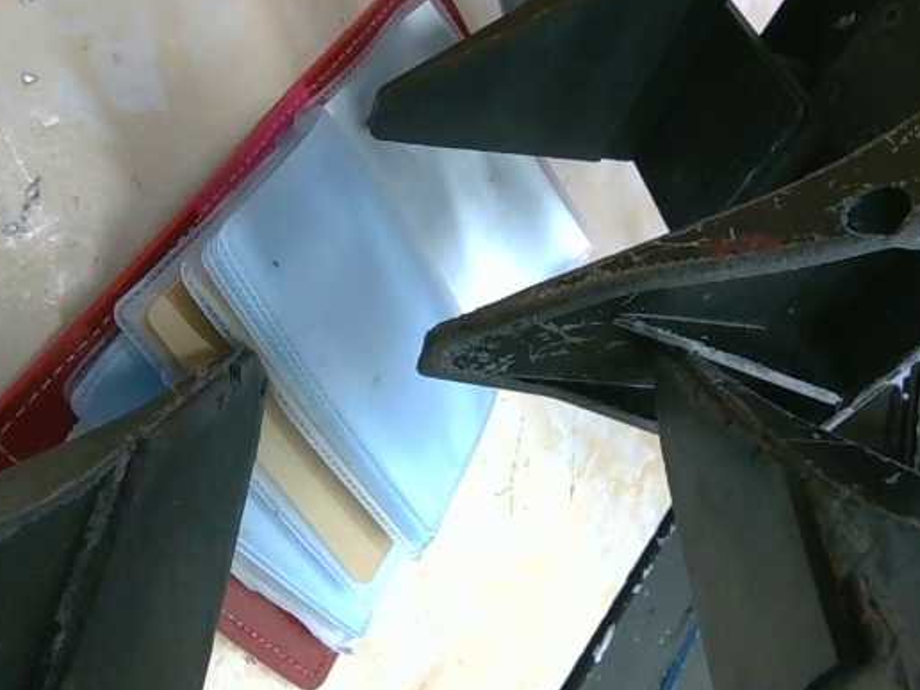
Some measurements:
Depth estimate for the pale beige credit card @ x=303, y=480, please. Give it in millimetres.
161

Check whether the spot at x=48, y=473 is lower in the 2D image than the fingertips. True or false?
True.

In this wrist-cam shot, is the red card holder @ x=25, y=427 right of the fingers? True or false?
False.

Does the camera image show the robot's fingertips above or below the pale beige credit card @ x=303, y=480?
Above.

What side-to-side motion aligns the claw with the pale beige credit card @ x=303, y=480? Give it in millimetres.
32 to the left

